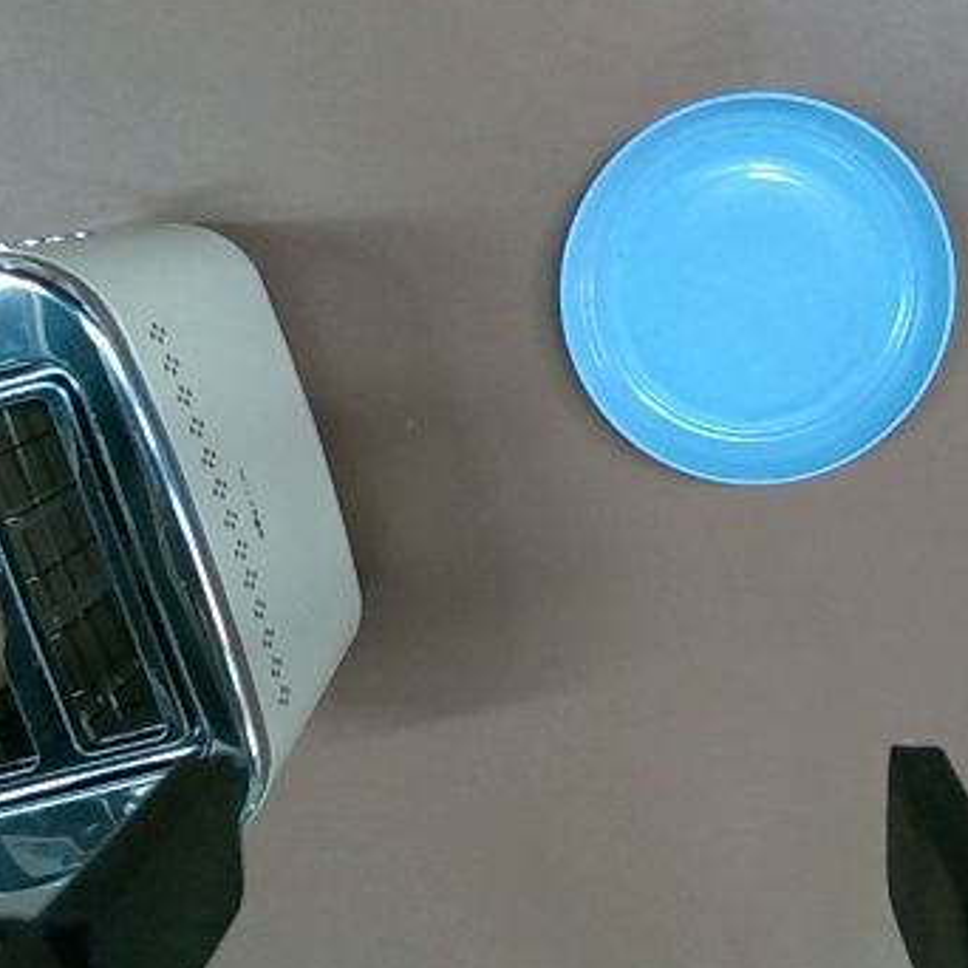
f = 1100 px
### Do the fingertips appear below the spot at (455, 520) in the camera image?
yes

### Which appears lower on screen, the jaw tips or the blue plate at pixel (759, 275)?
the jaw tips

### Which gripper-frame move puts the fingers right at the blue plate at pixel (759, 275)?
7.1 centimeters right, 7.0 centimeters up and 40.8 centimeters forward

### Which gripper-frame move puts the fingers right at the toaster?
18.4 centimeters left, 3.0 centimeters up and 23.2 centimeters forward

